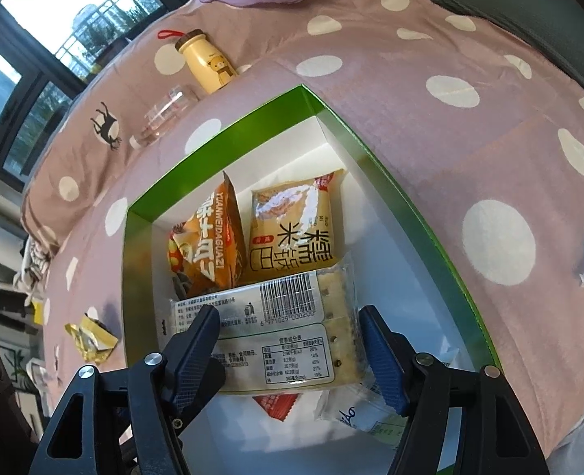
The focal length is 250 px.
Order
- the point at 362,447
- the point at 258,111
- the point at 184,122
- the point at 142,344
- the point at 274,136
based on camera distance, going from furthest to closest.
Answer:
the point at 184,122
the point at 274,136
the point at 258,111
the point at 142,344
the point at 362,447

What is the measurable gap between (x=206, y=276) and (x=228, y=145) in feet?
0.38

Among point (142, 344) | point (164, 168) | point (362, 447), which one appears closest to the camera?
point (362, 447)

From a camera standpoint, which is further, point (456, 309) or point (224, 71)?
point (224, 71)

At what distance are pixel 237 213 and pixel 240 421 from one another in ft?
0.53

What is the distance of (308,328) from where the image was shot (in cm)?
10.7

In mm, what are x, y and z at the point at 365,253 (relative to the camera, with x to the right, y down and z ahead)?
(53, 11, 174)

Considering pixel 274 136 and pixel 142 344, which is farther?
pixel 274 136

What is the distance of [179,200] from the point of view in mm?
225

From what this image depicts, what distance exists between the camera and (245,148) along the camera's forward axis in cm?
20.5

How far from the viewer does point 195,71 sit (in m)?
0.37

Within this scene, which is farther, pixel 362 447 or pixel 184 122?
pixel 184 122

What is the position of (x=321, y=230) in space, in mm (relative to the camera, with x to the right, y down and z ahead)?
(19, -4, 161)

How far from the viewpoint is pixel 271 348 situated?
10.8 centimetres

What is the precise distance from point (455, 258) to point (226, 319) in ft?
0.51

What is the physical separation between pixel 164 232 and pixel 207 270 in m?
0.13

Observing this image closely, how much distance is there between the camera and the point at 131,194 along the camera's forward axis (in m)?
0.36

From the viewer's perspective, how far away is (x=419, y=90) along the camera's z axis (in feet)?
0.74

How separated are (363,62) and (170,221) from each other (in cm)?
32.3

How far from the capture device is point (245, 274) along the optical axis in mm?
165

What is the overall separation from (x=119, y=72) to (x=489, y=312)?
670 mm

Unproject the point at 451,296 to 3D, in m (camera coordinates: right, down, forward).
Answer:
(0.072, 0.026, 0.094)

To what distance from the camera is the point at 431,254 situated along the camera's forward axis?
10.3 centimetres
